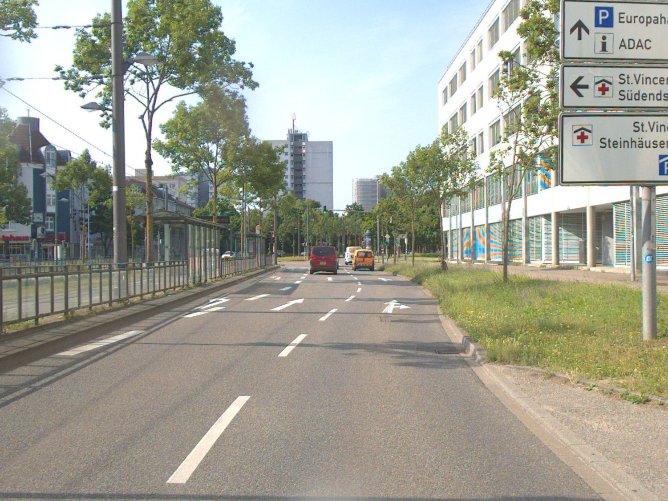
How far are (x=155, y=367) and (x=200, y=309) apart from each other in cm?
931

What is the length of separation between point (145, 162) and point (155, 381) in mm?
16253

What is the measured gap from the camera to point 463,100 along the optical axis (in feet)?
212

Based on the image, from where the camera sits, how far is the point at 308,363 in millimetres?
10234

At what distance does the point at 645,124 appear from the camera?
1018 cm

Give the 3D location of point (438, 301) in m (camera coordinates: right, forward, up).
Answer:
(3.21, 22.12, -1.51)

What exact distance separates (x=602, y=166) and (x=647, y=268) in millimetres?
20142

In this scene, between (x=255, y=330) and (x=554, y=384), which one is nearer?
(x=554, y=384)

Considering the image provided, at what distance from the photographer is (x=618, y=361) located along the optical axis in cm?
938

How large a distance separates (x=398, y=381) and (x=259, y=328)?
615cm

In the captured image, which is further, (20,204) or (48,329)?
(20,204)

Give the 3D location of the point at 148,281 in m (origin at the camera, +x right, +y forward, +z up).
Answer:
(-5.16, 20.16, -0.84)

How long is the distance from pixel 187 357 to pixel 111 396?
9.42 ft

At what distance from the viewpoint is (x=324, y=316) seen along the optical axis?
17205 mm

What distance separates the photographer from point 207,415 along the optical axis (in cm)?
690

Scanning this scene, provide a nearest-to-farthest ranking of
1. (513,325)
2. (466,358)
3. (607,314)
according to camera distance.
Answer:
(466,358), (513,325), (607,314)

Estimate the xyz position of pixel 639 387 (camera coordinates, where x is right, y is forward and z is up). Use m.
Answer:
(3.37, 7.83, -1.44)

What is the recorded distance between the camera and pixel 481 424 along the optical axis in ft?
22.1

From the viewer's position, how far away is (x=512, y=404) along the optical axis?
24.6 feet

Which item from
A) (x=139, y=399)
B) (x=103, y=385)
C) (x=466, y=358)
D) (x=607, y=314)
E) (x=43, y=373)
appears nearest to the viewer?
(x=139, y=399)

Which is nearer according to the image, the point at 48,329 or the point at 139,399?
the point at 139,399

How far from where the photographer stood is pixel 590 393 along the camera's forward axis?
782 cm

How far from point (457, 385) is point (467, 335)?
4.22 meters
